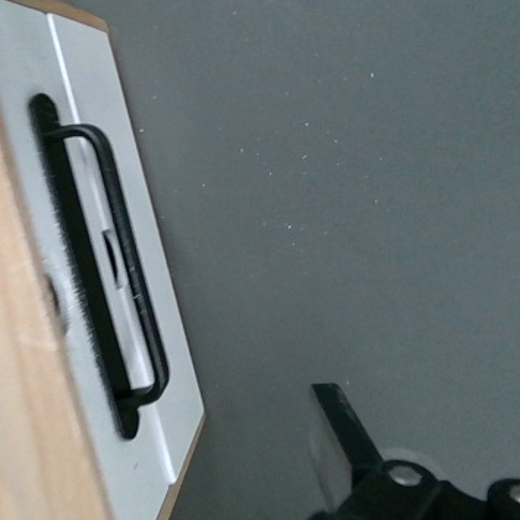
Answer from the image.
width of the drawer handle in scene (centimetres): 4
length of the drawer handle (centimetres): 16
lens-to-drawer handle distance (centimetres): 32
